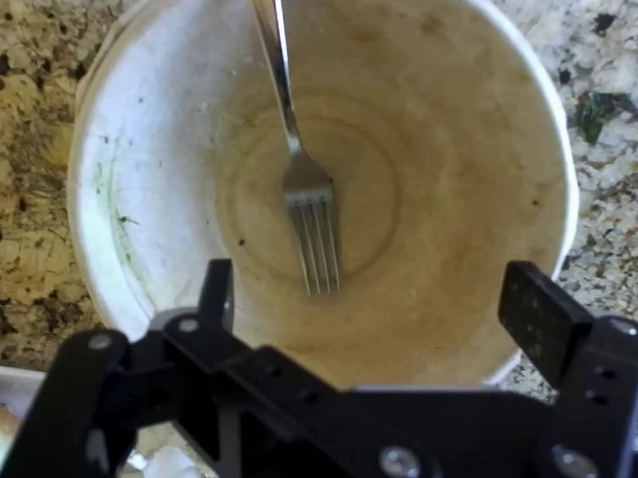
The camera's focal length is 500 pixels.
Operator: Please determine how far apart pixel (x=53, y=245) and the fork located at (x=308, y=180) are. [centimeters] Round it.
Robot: Roughly 17 cm.
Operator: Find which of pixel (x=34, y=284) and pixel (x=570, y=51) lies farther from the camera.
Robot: Pixel (x=34, y=284).
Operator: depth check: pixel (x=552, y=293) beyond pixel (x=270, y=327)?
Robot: No.
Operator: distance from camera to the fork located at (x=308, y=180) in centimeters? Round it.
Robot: Roughly 24 cm.
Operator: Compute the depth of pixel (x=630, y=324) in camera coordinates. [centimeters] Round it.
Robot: Roughly 12 cm.
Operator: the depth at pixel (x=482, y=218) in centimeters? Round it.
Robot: Roughly 23 cm.
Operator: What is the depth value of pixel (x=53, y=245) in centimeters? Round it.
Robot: Roughly 29 cm.
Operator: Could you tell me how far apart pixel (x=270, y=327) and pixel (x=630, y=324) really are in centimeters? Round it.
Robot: Roughly 17 cm.
